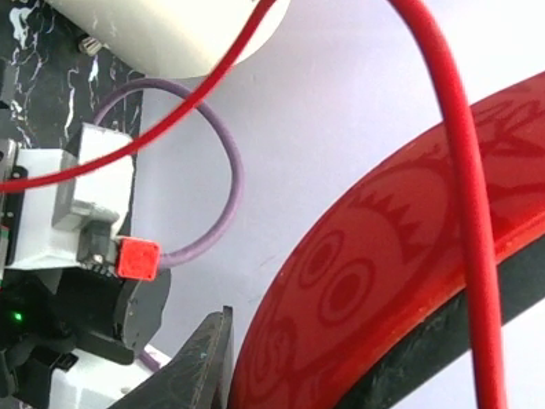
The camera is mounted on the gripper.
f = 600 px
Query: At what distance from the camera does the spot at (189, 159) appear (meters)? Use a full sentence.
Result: The camera sees the spot at (189, 159) at a depth of 0.845 m.
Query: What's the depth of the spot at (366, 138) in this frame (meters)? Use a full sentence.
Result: In this image, the depth of the spot at (366, 138) is roughly 0.768 m.
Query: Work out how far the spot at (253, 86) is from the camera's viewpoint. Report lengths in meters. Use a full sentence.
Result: The spot at (253, 86) is at a depth of 0.827 m.
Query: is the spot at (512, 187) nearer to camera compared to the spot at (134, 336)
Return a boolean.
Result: True
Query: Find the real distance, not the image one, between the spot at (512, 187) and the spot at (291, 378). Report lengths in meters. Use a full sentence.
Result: The estimated distance from the spot at (291, 378) to the spot at (512, 187) is 0.036 m.
